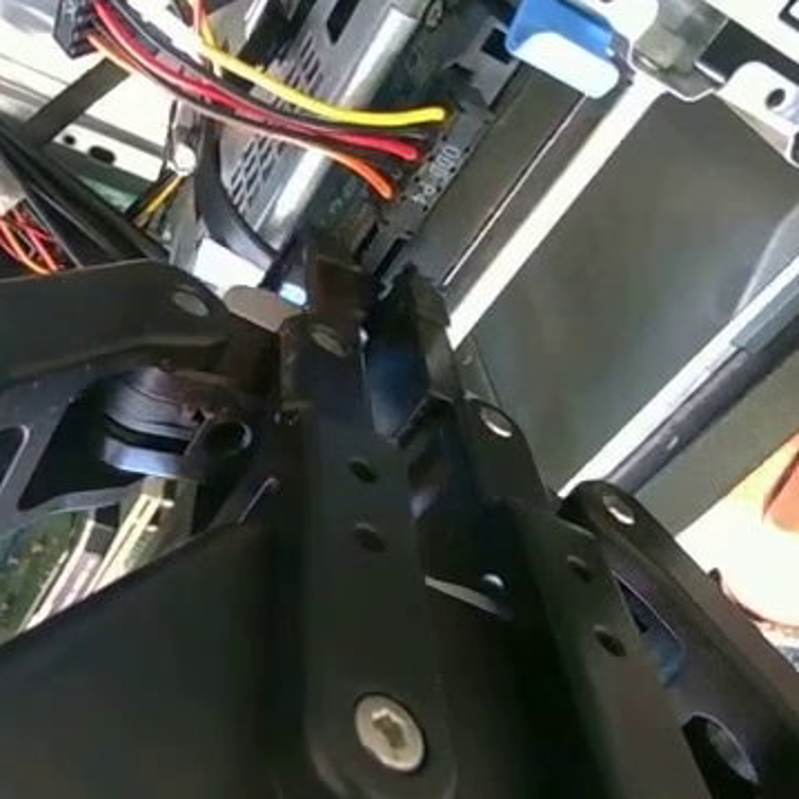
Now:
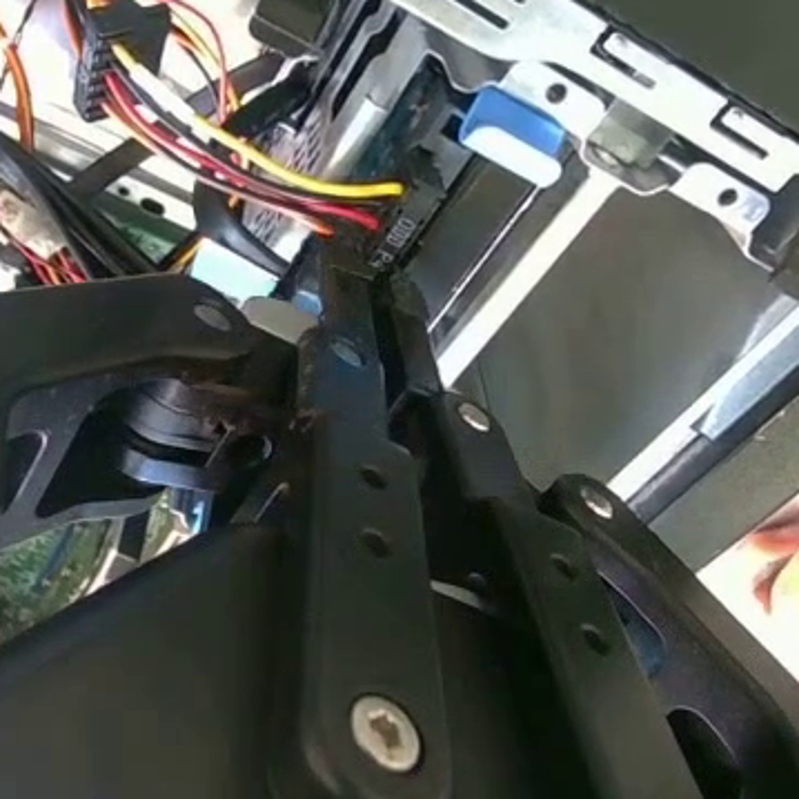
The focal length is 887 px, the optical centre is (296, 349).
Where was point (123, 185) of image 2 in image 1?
[70, 134]
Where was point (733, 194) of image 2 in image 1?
[781, 95]
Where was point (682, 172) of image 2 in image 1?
[722, 77]
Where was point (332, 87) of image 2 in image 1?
[323, 8]
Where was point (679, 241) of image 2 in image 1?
[676, 155]
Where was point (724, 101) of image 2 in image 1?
out of view
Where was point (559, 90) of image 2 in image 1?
out of view
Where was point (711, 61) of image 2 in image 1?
out of view
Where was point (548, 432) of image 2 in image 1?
[546, 361]
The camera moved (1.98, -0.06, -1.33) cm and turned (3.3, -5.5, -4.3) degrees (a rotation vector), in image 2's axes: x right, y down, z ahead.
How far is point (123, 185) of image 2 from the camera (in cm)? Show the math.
Same point in image 1: (70, 134)
Lens distortion: small
Without the rotation = (70, 134) rotated by (-3.3, 5.5, 4.3) degrees = (175, 178)
Parallax in x = 175 - 123 = 52 px
Pixels from centre = 175 - 296 = -121 px
Depth = (focal length * move right - pixels from centre * move ahead) / parallax = (887 * 1.98 - (-121) * (-1.33)) / 52 = (1756.26 - 160.93) / 52 = 1595.33 / 52 = 30.7 cm
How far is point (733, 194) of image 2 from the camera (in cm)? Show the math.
Same point in image 1: (781, 95)
Lens distortion: small
Without the rotation = (781, 95) rotated by (-3.3, 5.5, 4.3) degrees = (907, 178)
Parallax in x = 907 - 733 = 174 px
Pixels from centre = 907 - 296 = 611 px
Depth = (focal length * move right - pixels from centre * move ahead) / parallax = (887 * 1.98 - 611 * (-1.33)) / 174 = (1756.26 - (-812.63)) / 174 = 2568.89 / 174 = 14.8 cm
